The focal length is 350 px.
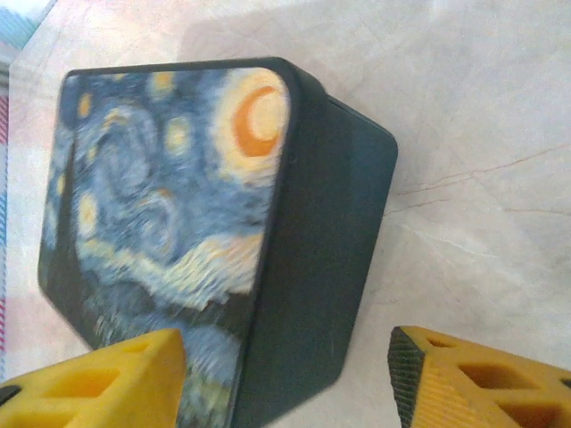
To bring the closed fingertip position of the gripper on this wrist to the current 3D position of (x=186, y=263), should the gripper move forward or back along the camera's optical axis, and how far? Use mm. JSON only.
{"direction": "forward", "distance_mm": 23}

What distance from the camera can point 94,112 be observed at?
0.545ft

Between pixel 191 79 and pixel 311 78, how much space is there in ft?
0.146

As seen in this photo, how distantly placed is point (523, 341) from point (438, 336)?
60 millimetres

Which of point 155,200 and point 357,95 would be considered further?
point 357,95

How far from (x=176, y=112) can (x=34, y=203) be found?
42.6 centimetres

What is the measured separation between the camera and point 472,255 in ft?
0.425

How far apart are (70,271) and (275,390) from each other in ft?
0.415

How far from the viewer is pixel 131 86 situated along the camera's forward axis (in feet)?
0.472

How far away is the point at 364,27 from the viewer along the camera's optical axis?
0.162 metres

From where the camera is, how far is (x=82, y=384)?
7.2cm

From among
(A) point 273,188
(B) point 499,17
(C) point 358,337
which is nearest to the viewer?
(A) point 273,188

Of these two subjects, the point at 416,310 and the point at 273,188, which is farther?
the point at 416,310

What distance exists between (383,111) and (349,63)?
0.032 metres

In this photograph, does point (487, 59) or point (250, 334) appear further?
point (487, 59)

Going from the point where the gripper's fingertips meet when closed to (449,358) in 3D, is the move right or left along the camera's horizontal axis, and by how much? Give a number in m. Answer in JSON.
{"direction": "right", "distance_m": 0.033}

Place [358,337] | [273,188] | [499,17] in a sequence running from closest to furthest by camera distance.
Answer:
1. [273,188]
2. [499,17]
3. [358,337]

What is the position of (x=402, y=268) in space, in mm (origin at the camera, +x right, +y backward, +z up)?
(51, -146, -22)

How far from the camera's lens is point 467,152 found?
0.132m

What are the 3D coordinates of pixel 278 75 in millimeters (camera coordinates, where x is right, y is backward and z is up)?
(-1, -94, 38)

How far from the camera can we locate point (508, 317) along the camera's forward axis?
4.78 inches

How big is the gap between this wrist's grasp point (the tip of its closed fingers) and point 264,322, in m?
0.011

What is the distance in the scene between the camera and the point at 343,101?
16.7cm

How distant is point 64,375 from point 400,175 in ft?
0.433

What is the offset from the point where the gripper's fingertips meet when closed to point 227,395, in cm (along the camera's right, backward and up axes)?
(-1.7, -0.9, -1.7)

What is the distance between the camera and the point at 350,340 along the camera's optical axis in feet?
0.522

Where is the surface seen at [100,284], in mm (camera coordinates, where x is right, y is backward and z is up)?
(-80, -155, -31)
